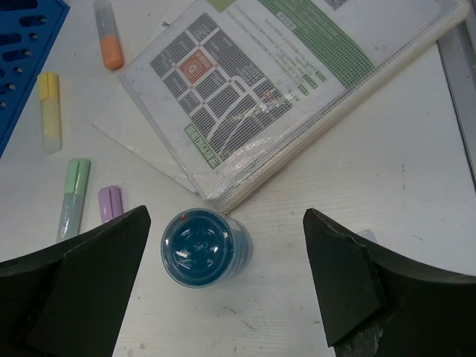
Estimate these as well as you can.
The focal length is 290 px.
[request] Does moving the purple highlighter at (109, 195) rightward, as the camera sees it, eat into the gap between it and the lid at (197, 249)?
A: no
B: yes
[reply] B
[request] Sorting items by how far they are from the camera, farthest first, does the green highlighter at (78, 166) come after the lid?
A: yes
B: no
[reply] B
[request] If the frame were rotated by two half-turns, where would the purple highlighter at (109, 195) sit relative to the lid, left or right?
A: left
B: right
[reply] A
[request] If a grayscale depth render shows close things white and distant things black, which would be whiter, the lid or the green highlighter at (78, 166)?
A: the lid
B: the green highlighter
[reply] A
